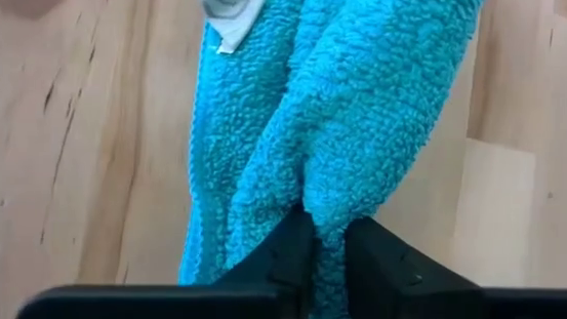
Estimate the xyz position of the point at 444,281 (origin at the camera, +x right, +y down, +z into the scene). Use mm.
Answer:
(29, 22, 59)

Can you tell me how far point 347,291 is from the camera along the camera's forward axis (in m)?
0.092

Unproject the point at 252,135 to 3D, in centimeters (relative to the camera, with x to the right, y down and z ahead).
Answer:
(-0.9, -0.7, 9.7)

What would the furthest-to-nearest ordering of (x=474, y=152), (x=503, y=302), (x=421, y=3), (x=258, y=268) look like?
(x=474, y=152) > (x=421, y=3) > (x=258, y=268) > (x=503, y=302)

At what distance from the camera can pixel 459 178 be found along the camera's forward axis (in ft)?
0.350

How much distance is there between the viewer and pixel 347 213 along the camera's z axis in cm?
8.9

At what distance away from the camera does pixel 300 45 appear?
95 millimetres

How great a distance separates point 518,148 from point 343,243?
7.6 cm

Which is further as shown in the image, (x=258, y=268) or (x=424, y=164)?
(x=424, y=164)

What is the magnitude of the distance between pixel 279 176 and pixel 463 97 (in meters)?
0.064

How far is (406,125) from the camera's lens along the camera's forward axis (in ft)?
0.292

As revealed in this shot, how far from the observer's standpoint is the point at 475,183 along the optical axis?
0.109 m

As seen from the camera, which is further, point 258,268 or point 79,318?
point 258,268

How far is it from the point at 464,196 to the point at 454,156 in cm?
1.5

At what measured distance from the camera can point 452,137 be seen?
104 millimetres

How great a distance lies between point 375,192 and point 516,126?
63 mm

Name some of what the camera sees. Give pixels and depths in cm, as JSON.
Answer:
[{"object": "teal roll", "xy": [322, 206], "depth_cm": 9.0}]

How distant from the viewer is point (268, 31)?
0.095 m
